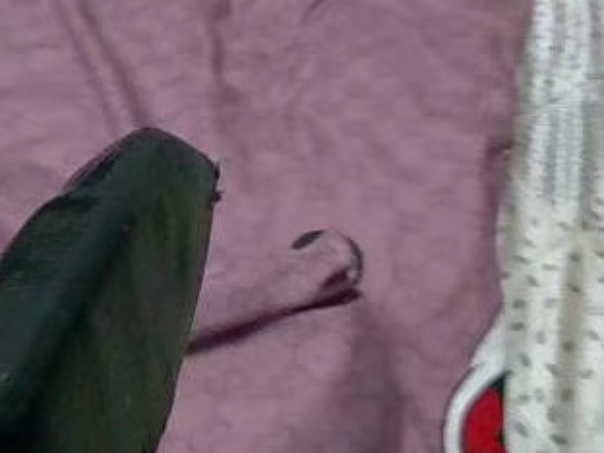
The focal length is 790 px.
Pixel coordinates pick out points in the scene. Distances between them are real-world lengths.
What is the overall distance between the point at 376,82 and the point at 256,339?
0.721ft

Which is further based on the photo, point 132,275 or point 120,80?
point 120,80

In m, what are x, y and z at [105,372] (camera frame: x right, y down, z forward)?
(-0.016, 0.012, 0.071)

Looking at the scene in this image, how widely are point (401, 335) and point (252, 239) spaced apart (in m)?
0.097

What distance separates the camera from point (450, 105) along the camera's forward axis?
47.8 centimetres

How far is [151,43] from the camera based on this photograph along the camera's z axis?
52.2 cm

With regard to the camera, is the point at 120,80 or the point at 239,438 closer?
the point at 239,438

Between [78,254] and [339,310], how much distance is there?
27.7 centimetres

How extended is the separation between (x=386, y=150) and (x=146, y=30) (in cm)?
18.5

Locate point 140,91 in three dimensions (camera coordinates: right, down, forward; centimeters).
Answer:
(-9.8, -8.3, 49.7)

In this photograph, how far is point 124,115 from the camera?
0.485 meters

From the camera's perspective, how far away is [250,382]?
1.079 ft

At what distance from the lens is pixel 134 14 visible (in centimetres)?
53.8

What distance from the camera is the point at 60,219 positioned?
77mm

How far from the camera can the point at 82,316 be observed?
6.7cm

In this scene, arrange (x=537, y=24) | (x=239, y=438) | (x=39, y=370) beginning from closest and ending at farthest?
(x=39, y=370) < (x=239, y=438) < (x=537, y=24)

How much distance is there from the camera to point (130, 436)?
79 mm

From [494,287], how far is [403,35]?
0.198 meters

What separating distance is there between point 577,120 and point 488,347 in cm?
19.8

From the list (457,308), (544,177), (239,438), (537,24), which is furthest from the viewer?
(537,24)

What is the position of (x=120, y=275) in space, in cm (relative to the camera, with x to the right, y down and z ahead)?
(-1.6, 0.4, 7.3)

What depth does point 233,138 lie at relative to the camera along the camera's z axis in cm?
47.7

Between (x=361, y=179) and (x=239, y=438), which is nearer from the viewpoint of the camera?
(x=239, y=438)
